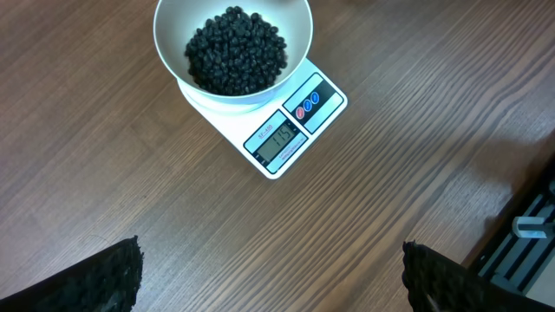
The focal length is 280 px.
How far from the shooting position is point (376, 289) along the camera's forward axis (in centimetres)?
35.4

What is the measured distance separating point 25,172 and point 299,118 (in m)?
0.36

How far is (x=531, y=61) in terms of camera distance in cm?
41.6

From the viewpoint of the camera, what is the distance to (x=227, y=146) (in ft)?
1.23

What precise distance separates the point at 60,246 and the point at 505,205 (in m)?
0.58

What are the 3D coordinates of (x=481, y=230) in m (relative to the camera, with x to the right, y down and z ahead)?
(0.272, 0.099, 0.372)

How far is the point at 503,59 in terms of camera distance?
1.361 feet

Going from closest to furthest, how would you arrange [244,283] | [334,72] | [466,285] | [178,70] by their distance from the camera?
[466,285] → [178,70] → [244,283] → [334,72]

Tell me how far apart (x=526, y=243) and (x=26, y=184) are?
2.139ft

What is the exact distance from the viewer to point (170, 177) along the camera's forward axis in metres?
0.37

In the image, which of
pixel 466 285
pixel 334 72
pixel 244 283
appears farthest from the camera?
pixel 334 72

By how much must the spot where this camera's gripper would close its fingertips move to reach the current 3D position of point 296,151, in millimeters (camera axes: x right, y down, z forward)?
(24, -40, 266)

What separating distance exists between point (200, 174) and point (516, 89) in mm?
468

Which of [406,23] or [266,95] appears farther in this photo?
[406,23]

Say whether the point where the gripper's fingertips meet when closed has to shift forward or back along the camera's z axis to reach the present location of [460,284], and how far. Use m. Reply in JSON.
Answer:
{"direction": "back", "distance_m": 0.025}

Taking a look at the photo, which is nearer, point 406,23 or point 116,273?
point 116,273

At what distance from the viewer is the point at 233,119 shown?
0.36 metres

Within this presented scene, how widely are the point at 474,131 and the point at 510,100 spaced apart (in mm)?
75

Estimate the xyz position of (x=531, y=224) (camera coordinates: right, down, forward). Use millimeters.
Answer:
(324, 87, 357)

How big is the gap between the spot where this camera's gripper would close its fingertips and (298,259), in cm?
27.9

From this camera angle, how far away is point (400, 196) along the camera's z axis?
0.37 metres

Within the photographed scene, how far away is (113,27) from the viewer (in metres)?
0.40

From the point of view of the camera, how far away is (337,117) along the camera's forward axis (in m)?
0.39

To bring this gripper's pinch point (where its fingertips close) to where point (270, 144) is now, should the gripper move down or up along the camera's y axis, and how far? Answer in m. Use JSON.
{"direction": "up", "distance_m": 0.049}

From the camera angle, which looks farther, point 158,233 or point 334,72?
point 334,72

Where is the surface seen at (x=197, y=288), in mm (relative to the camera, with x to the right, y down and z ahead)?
(-100, 162, 345)

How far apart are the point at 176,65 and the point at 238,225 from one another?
0.21 meters
